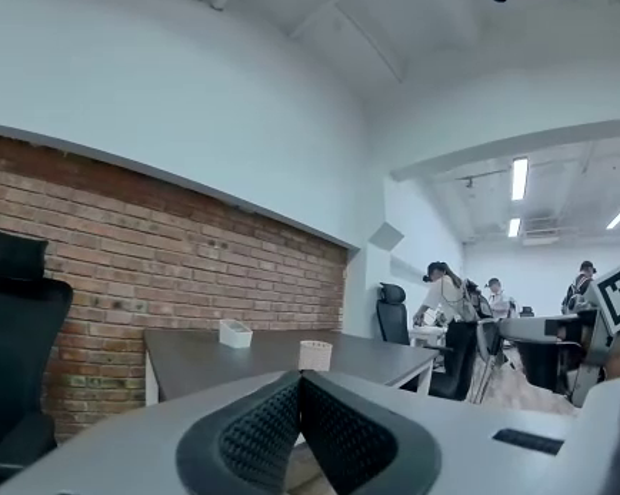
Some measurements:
- Where along the depth axis is point 407,170, counting from the camera?
A: 1.80 metres
B: 3.05 metres
C: 5.18 metres
D: 1.06 metres
- A
- Which is closer to where the photo was taken from, point 212,348 or point 482,191?
A: point 482,191
B: point 212,348
- B
- From where this photo was taken, how far away is point 322,243?
A: 0.94 metres
B: 1.63 metres
C: 0.54 metres
- B
